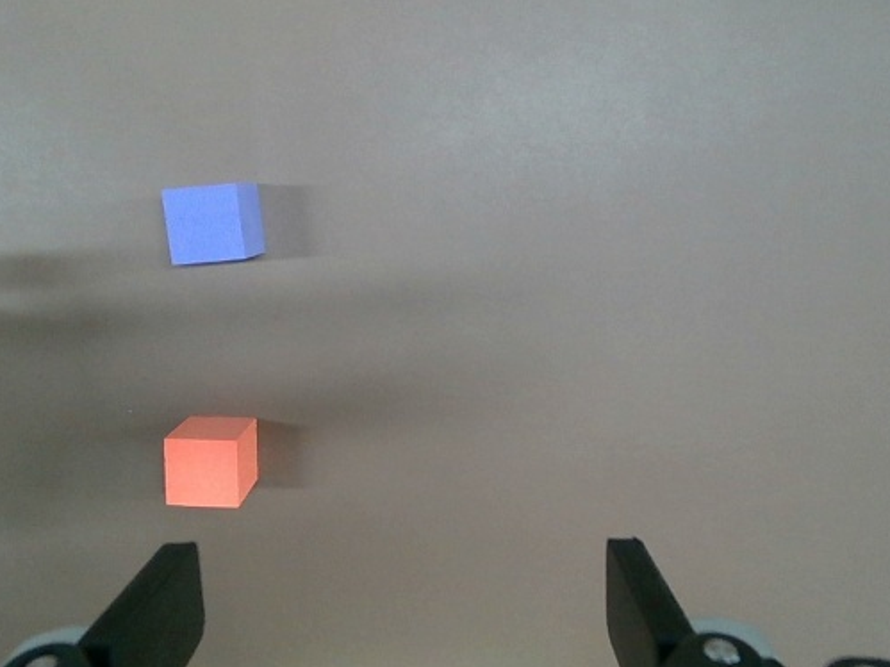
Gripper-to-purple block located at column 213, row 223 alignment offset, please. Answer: Left by 17.0 cm; up by 7.7 cm
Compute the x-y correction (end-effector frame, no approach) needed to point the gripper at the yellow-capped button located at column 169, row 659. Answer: Not visible
